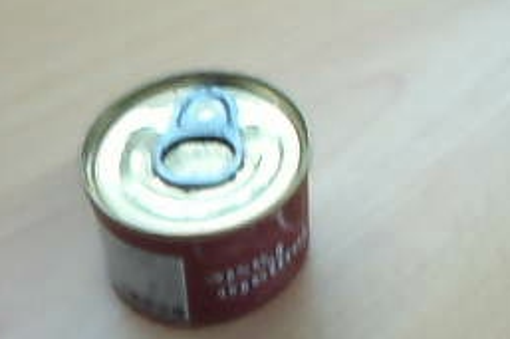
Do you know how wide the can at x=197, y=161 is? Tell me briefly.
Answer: About 0.050m.
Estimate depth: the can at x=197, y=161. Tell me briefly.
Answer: Depth: 0.215m.
